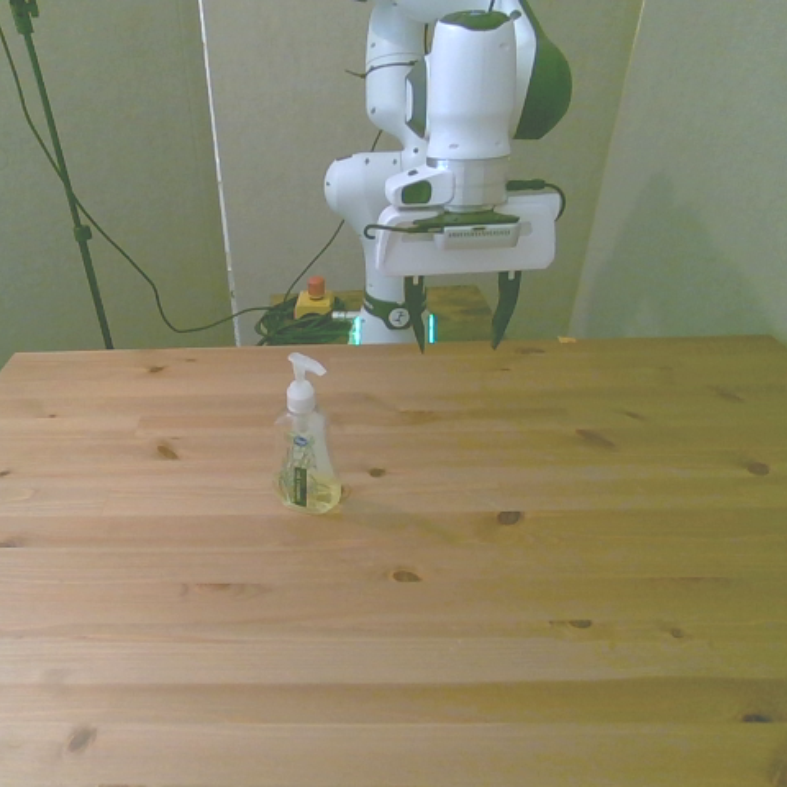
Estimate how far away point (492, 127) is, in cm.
62.9
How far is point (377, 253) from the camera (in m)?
0.71
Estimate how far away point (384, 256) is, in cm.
70.8
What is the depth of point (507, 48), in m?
0.60
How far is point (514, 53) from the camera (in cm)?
61.0
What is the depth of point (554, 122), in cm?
71.4
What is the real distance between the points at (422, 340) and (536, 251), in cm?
15.7
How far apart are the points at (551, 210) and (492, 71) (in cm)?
16.0
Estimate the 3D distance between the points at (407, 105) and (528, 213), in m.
0.18
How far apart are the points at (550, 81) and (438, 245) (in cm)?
20.4
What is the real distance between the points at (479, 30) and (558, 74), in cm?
13.8
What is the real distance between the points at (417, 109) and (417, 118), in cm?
1.0
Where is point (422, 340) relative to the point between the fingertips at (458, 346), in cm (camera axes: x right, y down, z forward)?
-4.6, -0.7, -1.5
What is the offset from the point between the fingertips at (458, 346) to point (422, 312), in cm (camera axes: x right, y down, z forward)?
-4.9, -3.7, -3.1
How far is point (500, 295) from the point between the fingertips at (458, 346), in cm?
7.9
